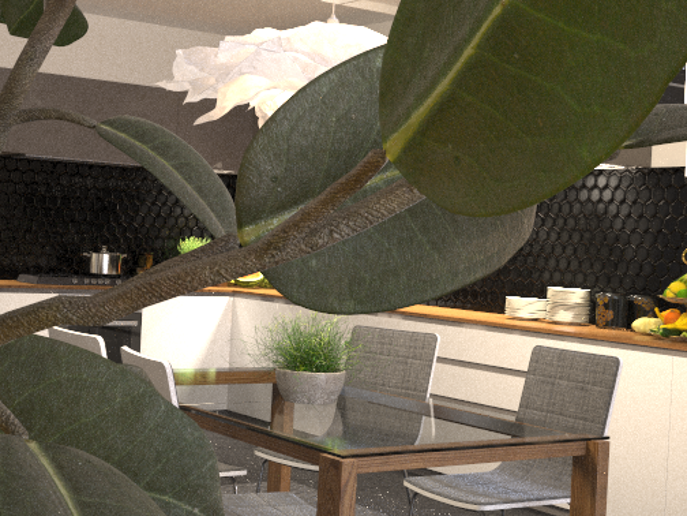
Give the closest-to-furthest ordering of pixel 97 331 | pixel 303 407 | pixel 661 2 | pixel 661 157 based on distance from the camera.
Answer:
pixel 661 2
pixel 303 407
pixel 661 157
pixel 97 331

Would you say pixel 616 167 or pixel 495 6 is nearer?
pixel 495 6

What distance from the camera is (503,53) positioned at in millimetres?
368

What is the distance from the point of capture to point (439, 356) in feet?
21.5

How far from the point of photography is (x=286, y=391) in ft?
13.1

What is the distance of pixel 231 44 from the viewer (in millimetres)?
3636

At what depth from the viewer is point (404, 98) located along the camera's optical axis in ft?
1.37

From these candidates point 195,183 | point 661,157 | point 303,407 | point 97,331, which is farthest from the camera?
point 97,331

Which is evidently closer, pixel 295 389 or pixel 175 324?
pixel 295 389

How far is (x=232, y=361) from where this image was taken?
8.25 m

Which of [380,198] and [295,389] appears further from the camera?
[295,389]

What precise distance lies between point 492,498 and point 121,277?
15.2 ft

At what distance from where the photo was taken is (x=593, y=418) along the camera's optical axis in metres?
4.11

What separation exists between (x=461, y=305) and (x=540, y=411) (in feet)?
9.67

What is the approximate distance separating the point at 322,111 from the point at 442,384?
6.07 m

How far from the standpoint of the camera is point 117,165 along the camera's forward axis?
8337mm

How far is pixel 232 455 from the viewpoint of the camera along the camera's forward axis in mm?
6926

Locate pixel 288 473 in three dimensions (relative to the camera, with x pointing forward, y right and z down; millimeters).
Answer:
(5033, -231, 894)

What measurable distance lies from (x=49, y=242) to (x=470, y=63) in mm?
7986

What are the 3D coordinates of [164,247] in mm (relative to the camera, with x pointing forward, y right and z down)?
(8615, -1286, -74)

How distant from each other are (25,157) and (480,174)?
7876 mm

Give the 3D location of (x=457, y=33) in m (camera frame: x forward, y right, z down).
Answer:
(0.39, 0.04, -0.07)

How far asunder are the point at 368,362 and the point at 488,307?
7.60ft
